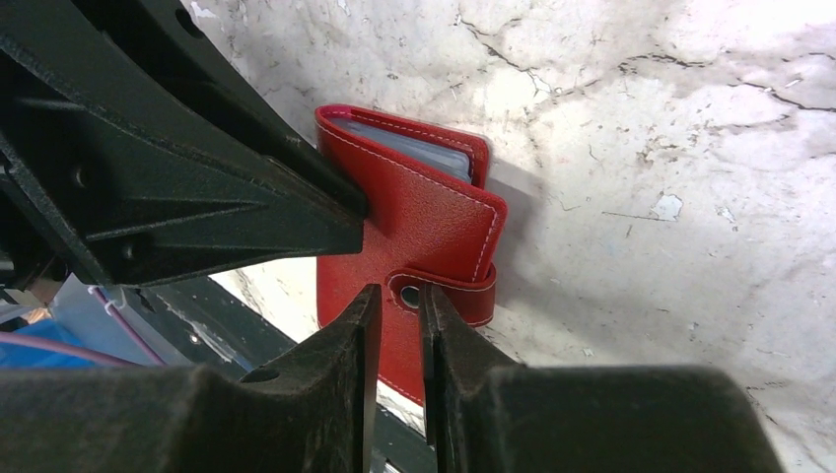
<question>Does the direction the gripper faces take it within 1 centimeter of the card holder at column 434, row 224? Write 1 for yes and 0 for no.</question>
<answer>0</answer>
